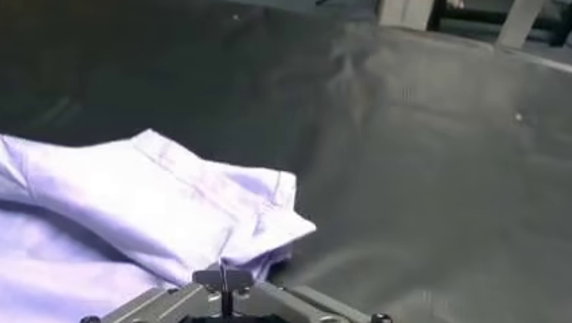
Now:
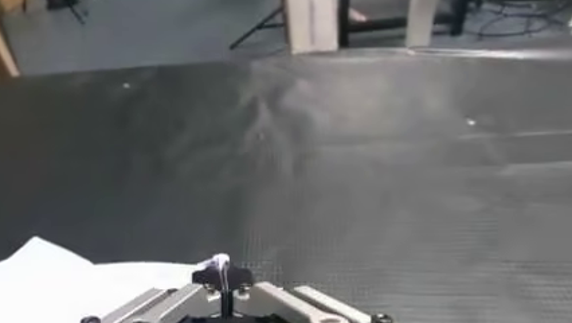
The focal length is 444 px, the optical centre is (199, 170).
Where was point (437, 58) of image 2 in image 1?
[510, 59]
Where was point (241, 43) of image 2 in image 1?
[328, 1]
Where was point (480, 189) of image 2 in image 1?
[506, 169]
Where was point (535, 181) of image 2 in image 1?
[553, 174]
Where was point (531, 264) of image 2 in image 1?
[523, 227]
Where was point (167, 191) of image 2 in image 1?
[256, 111]
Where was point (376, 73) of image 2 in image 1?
[454, 59]
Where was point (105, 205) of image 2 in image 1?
[206, 109]
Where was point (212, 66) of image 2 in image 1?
[312, 19]
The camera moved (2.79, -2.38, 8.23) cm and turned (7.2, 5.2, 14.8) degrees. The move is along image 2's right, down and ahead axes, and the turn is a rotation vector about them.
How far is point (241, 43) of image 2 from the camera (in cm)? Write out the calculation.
Same point in image 1: (328, 1)
Lens distortion: small
Corrected for the turn = (328, 1) rotated by (-7.2, -5.2, -14.8) degrees = (244, 44)
Disparity in x = 244 - 241 = 3 px, too small to triangulate
Depth by eye ≈ 233.6 cm
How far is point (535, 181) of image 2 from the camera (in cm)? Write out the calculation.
Same point in image 1: (553, 174)
Lens distortion: small
Corrected for the turn = (553, 174) rotated by (-7.2, -5.2, -14.8) degrees = (488, 147)
Disparity in x = 488 - 535 = -47 px
Pixels from centre = 488 - 199 = 289 px
Depth = (focal length · move right - pixels from centre · move ahead) / disparity = (444 · 2.79 - 289 · 8.23) / (-47) = (1238.76 - 2378.47) / (-47) = -1139.71 / (-47) = 24.2 cm
